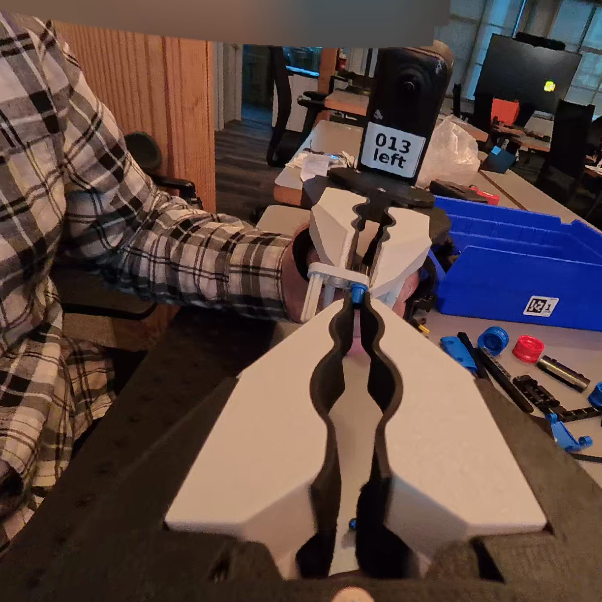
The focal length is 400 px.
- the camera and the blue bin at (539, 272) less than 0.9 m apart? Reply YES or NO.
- YES
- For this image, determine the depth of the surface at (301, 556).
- Its depth is about 0.232 m.
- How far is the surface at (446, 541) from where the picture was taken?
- The camera is 0.060 m from the surface at (446, 541).
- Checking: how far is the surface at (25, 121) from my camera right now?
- The surface at (25, 121) sits about 0.293 m away.
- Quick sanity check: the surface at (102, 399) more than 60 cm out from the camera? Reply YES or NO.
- NO
